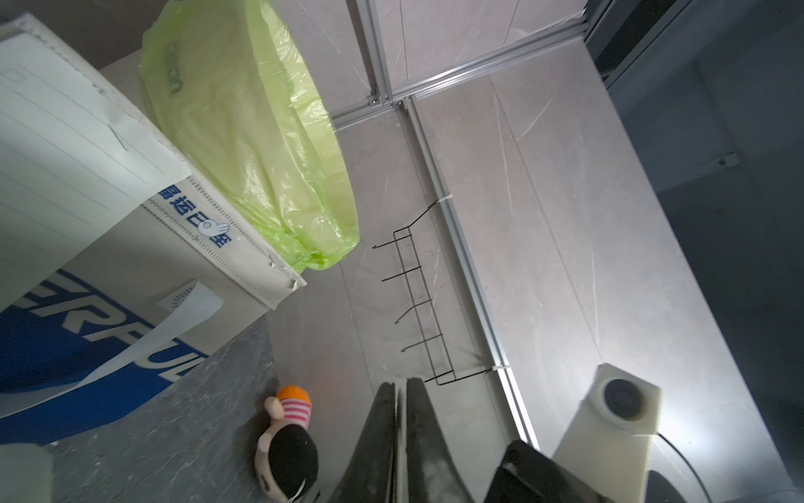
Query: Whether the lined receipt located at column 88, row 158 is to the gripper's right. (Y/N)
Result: N
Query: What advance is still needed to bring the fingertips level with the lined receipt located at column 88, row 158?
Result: I'd say 6.6 cm.
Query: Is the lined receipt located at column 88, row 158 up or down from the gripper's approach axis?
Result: The gripper should go up.
